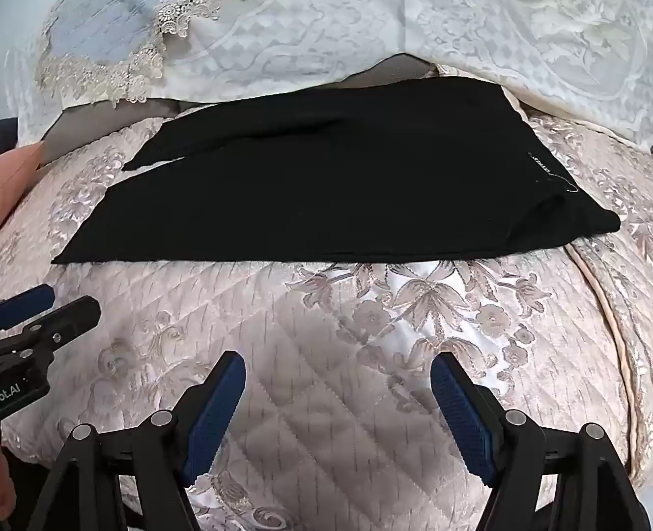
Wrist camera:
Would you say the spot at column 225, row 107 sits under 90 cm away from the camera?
yes
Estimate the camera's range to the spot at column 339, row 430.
14 cm
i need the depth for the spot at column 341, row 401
15 cm
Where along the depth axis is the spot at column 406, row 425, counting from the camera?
14 cm
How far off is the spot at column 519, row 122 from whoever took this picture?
32 cm
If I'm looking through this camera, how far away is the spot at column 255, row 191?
26 cm
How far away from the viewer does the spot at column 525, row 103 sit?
42 cm
